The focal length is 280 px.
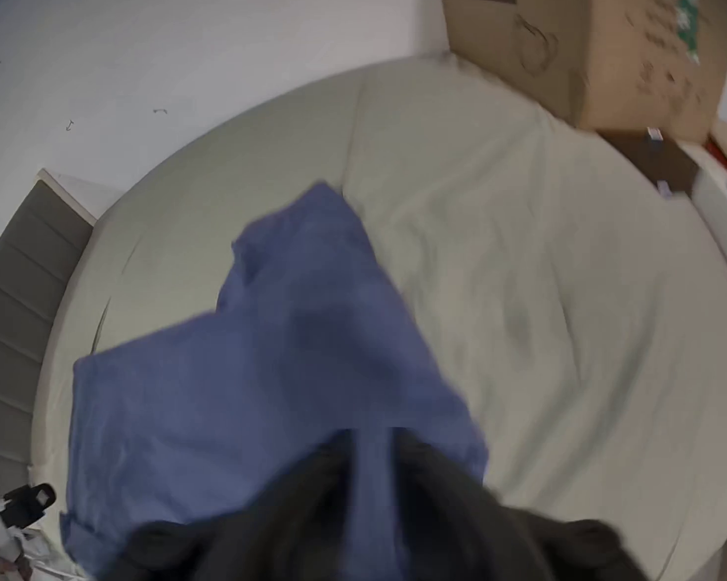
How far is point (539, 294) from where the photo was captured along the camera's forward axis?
219 mm

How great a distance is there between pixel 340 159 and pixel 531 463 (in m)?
0.431

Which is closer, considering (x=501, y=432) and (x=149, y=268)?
(x=501, y=432)

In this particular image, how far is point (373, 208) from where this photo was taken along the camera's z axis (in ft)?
1.045

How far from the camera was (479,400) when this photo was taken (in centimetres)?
19.0

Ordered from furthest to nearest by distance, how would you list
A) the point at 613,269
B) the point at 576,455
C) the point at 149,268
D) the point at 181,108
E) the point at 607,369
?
the point at 181,108 > the point at 149,268 > the point at 613,269 > the point at 607,369 > the point at 576,455

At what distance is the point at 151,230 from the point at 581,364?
725 mm

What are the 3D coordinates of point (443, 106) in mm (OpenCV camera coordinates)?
(139, -331, 422)

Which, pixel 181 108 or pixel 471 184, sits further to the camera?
pixel 181 108

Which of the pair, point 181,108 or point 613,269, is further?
point 181,108

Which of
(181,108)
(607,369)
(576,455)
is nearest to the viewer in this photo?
(576,455)

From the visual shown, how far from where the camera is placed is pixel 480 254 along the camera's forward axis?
0.254 m

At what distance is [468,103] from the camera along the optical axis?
0.415m

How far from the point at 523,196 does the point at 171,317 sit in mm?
468

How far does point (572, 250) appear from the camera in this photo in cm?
23.2

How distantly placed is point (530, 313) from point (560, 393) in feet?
0.237

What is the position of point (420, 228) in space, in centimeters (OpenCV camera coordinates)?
(5.9, -6.5, 28.6)

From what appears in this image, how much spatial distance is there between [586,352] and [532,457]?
99mm

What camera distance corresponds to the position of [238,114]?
726mm

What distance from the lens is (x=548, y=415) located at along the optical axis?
0.554 feet

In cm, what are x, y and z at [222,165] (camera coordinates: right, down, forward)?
(-30.1, -27.5, 52.0)

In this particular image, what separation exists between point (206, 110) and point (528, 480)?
43.25 inches

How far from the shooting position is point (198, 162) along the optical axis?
0.593m
